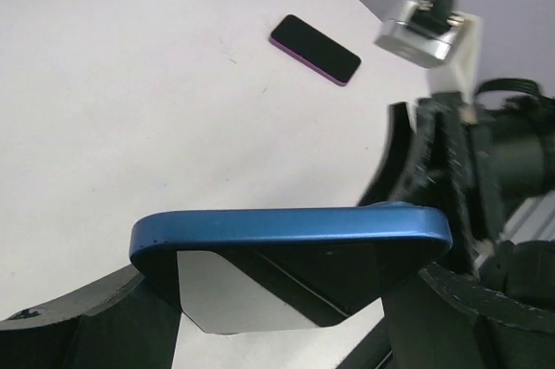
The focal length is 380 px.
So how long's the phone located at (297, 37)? The longest measurement of the phone located at (297, 37) is around 145 mm.
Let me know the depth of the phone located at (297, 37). The camera is separated from the phone located at (297, 37) by 602 mm.
